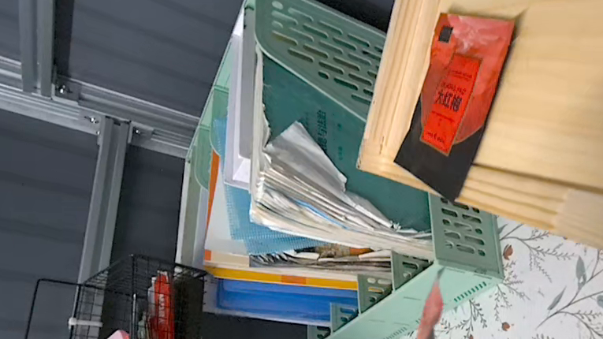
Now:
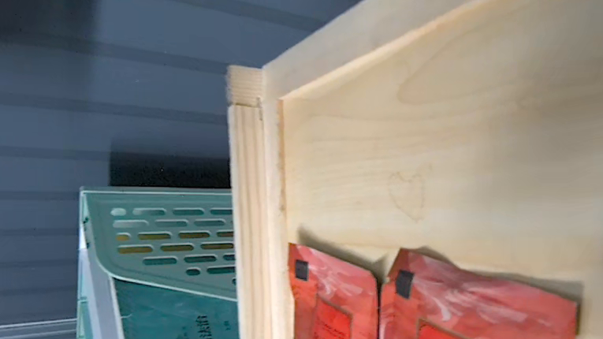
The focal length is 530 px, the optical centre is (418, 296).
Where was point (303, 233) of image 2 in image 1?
[452, 8]
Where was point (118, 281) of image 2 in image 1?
[266, 56]
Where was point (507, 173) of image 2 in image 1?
out of view
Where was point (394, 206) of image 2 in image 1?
out of view
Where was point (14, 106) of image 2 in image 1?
out of view
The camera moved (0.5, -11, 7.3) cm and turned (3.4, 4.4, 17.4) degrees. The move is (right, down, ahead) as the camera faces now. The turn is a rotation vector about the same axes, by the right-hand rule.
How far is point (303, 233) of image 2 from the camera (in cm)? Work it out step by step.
Match in image 1: (452, 8)
Lens distortion: small, but non-square pixels can throw off triangulation
Depth by eye ~ 25.8 cm
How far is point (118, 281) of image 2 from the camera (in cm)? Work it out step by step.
Match in image 1: (266, 56)
Lens distortion: small, but non-square pixels can throw off triangulation
Depth by eye ~ 41.6 cm
